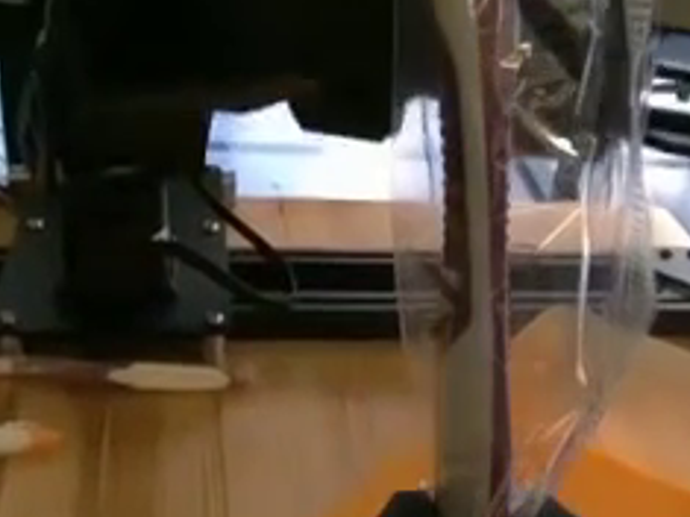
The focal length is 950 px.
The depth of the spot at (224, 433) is 46.9 cm.
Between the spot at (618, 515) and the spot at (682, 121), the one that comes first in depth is the spot at (682, 121).
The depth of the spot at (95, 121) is 47.7 cm.
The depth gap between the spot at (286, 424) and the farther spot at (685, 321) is 9.6 cm.
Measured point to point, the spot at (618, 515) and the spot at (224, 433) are 19.5 cm apart.
